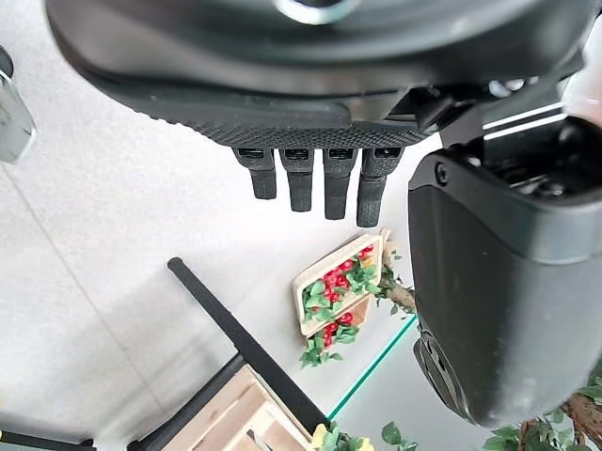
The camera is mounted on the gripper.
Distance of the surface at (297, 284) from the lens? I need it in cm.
103.4 cm
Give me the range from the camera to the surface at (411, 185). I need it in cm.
8.4 cm
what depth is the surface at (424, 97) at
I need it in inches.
2.6 in
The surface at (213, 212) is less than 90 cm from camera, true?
yes
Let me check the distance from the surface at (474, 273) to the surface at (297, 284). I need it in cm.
98.8 cm
